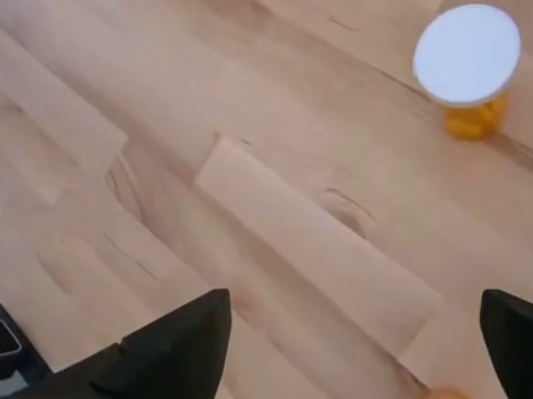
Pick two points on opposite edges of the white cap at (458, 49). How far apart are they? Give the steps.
Real size ≈ 4.4 cm
Opposite edges: (423, 32), (510, 76)
Apparent size = √((510 − 423)² + (76 − 32)²) = 97 px
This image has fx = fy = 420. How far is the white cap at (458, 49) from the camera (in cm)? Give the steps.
Depth = focal length × real size / apparent size = 420 × 4.4 / 97 = 19.1 cm
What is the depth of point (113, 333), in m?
0.325
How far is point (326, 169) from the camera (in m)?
0.274
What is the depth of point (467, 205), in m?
0.240
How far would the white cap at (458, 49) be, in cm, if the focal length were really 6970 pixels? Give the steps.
Depth = focal length × real size / apparent size = 6970 × 4.4 / 97 = 316.2 cm
